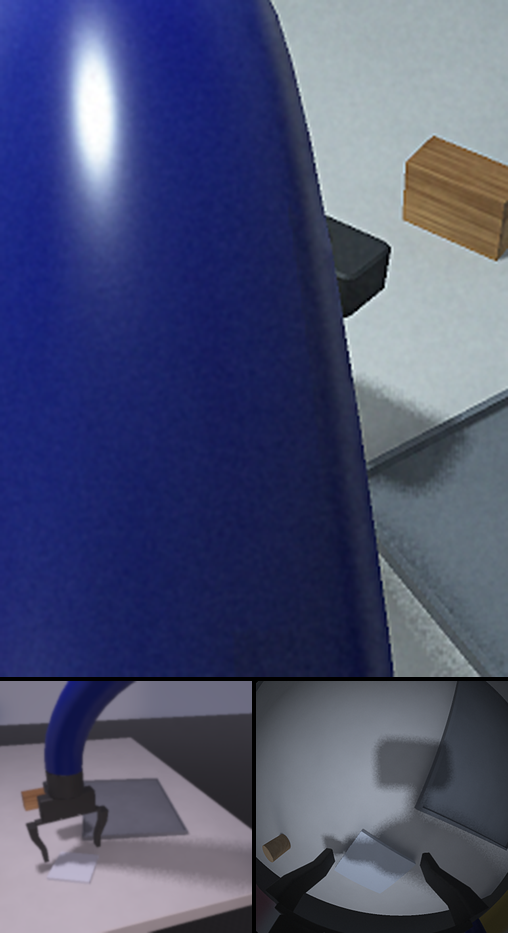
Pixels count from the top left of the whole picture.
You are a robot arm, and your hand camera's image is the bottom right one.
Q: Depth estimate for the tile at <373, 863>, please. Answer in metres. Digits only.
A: 0.121
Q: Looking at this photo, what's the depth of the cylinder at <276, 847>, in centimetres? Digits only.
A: 10.0
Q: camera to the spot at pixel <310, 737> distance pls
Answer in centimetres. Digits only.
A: 9.9
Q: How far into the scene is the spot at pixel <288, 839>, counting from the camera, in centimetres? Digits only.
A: 13.0
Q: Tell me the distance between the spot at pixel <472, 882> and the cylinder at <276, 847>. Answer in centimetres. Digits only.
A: 34.9
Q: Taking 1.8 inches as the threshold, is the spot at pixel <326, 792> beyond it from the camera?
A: Yep
